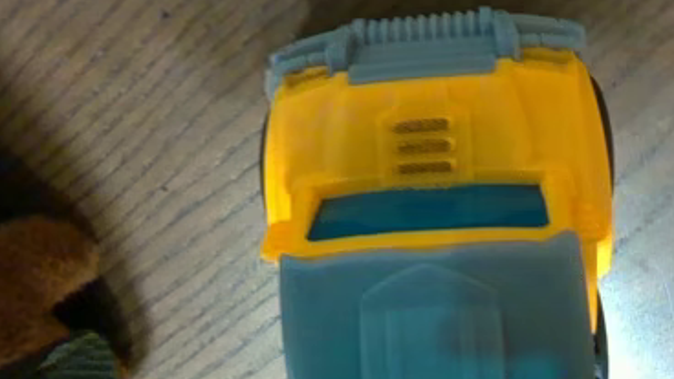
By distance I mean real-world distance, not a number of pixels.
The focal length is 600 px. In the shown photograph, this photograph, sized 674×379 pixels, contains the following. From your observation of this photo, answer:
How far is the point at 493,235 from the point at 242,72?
3.08 inches

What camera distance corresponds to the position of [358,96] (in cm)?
8.8

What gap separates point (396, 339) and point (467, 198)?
0.021 m

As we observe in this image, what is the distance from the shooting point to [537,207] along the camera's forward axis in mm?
75

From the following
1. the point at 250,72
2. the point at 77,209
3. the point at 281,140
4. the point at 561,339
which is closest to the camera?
the point at 561,339

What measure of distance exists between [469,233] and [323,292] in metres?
0.019

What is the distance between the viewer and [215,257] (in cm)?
15.2

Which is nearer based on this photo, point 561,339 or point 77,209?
point 561,339

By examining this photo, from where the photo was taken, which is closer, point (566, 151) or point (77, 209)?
point (566, 151)

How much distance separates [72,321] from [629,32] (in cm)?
15.6

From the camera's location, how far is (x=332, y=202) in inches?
3.35

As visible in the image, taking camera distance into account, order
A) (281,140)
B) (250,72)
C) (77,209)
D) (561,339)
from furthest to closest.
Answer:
(77,209) > (250,72) > (281,140) > (561,339)

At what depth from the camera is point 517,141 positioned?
0.081m

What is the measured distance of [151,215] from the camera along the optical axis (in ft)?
0.491

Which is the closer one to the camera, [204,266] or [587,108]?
[587,108]

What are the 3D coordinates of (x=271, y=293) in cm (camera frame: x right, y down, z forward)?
(-1.6, 2.6, 15.4)

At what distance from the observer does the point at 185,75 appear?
5.28 inches

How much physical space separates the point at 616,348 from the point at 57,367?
0.123 meters

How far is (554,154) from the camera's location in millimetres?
81

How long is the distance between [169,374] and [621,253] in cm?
12.3

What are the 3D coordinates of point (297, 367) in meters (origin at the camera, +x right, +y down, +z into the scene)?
(-0.005, 0.022, 0.075)

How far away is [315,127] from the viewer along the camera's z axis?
0.090 metres

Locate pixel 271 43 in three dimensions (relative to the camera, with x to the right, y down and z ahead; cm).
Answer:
(-1.4, -3.1, 12.8)
